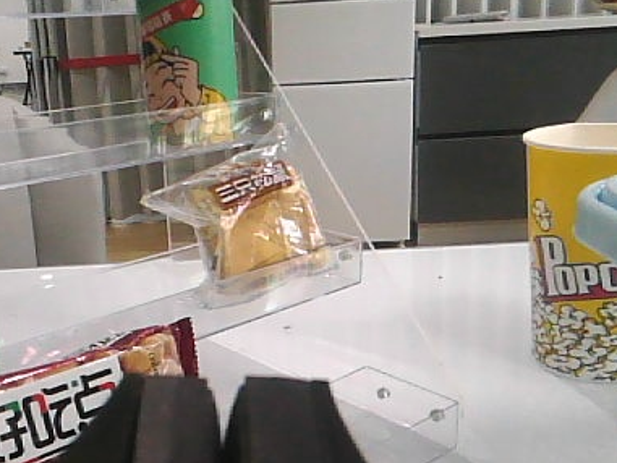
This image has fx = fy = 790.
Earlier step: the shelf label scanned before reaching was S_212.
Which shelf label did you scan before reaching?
The shelf label I scanned before reaching was S_212.
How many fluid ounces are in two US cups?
16 fluid ounces
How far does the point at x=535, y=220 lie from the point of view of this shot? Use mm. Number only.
613
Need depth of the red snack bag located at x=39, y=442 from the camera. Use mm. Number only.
339
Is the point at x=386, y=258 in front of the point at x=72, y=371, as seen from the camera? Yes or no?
No
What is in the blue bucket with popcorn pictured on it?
The bucket with popcorn pictured on it is yellow, not blue, and I can't see what's inside it.
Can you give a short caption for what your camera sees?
Packaged snacks sit on a clear tiered rack beside a popcorn bucket on a white table.
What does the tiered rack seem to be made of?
Clear plastic, probably acrylic
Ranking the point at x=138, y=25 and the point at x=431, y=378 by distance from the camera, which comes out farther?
point at x=431, y=378
